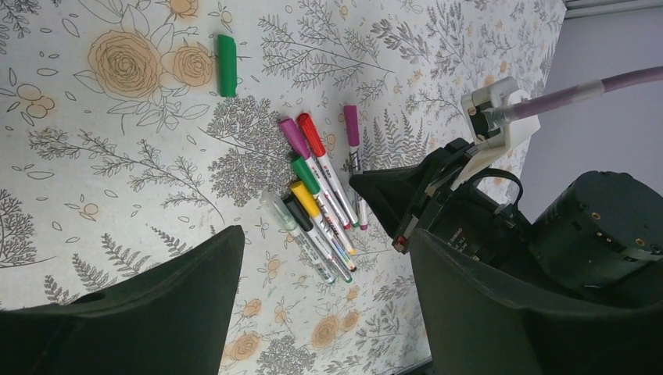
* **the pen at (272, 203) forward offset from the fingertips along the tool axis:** 9.9 cm.
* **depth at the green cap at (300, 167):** 29.8 cm.
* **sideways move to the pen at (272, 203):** Left by 5.1 cm.
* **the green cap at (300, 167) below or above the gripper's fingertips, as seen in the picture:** Above.
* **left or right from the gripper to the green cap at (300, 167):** Left.
